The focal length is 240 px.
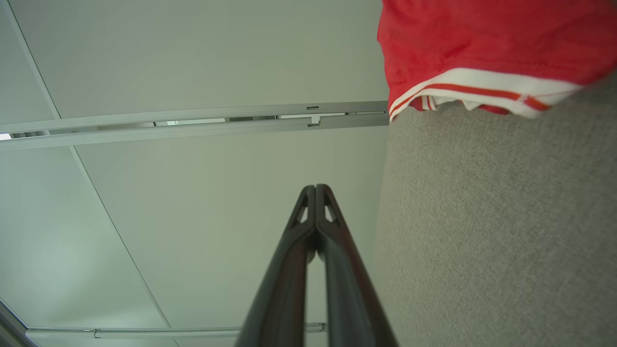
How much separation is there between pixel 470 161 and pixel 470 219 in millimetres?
44

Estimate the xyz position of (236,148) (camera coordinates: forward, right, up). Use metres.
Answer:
(0.603, -0.184, 0.058)

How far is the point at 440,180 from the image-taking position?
0.708ft

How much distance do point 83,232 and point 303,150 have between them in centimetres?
73.8

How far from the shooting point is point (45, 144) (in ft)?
1.906

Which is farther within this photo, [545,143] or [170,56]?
[170,56]

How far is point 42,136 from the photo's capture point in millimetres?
574

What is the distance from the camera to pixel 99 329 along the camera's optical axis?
0.927 metres

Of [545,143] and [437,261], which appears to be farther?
[437,261]

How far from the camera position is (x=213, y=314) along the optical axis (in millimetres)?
892

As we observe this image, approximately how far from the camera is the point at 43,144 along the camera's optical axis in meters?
0.579

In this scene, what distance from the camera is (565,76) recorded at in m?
0.089

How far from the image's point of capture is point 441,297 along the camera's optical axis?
0.734 ft

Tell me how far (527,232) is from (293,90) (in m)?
0.505

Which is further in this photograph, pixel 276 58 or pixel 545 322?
pixel 276 58

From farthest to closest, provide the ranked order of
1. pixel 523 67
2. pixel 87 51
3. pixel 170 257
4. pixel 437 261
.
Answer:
pixel 170 257, pixel 87 51, pixel 437 261, pixel 523 67

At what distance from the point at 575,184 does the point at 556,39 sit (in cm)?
6.9

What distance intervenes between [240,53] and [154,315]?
999 millimetres

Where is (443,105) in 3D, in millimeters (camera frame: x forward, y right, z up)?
(209, 118, 58)

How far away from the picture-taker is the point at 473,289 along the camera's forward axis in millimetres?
181

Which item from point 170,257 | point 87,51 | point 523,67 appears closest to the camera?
point 523,67

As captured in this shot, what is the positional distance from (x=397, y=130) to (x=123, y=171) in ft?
2.263

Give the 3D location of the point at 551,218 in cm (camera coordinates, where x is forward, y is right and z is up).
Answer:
(12.0, 12.7, -2.5)
